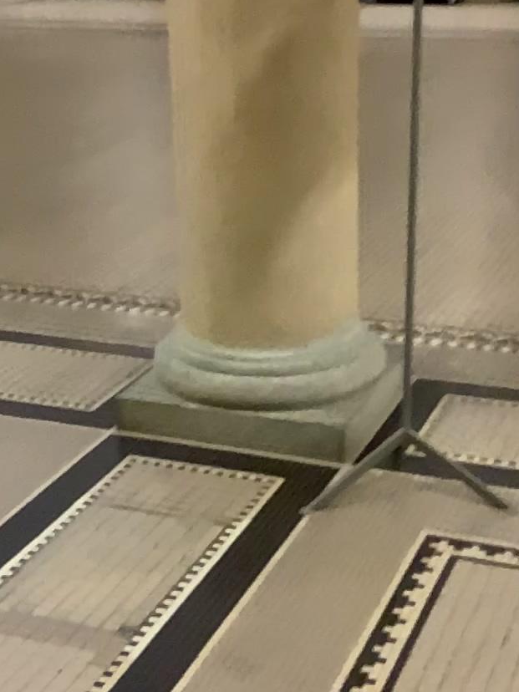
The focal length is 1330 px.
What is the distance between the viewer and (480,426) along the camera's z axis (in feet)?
12.8

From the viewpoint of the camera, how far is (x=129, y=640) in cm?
288

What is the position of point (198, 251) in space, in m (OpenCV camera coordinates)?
(-0.17, -0.27, 3.79)

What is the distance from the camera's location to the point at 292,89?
3.55m

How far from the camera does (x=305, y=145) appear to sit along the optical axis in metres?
3.59

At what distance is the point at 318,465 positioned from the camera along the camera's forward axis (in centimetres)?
370

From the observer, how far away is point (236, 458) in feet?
12.4

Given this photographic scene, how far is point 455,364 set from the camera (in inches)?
173

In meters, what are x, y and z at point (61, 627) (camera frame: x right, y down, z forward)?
(-0.44, 0.62, 2.92)

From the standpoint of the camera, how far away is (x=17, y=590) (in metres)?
3.08

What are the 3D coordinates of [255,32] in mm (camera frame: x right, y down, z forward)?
(-11, -833, 3515)

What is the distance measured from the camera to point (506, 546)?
3238mm
